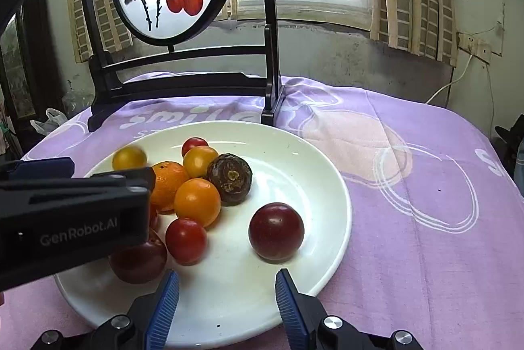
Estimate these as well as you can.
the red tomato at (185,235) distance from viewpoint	165 mm.
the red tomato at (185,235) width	29 mm.
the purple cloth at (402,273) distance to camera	154 mm.
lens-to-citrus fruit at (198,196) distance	183 mm.
